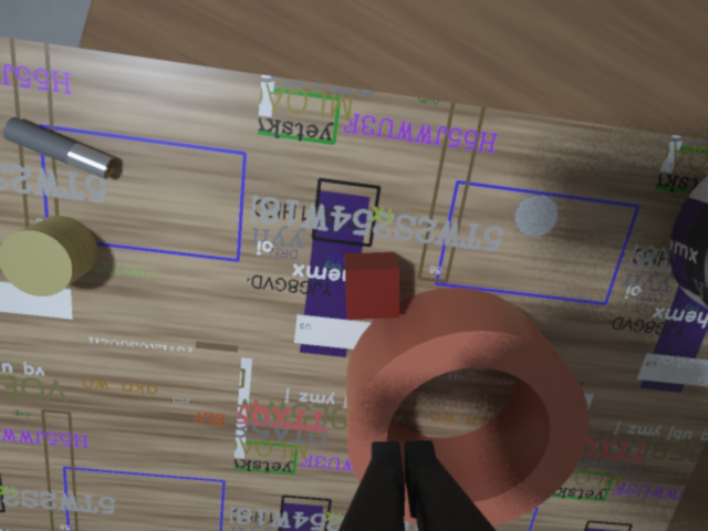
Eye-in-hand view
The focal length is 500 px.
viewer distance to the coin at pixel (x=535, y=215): 245 millimeters
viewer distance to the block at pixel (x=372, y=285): 230 millimeters
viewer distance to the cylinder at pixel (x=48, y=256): 220 millimeters
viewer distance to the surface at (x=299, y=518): 308 millimeters
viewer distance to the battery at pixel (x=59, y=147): 219 millimeters
